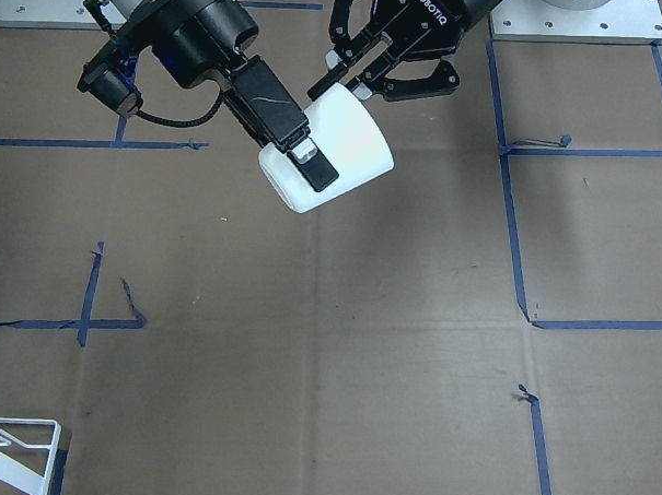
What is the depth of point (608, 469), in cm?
79.3
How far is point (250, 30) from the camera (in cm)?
56.1
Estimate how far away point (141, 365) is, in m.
0.83
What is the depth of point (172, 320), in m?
0.85
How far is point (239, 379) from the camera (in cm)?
81.9
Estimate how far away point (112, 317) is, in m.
0.84
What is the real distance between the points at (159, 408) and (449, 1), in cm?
51.3
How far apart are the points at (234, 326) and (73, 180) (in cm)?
28.5
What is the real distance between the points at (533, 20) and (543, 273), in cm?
39.3
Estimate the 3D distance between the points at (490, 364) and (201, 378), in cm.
31.4
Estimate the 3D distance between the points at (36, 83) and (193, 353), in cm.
43.7
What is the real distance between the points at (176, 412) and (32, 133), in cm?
41.4
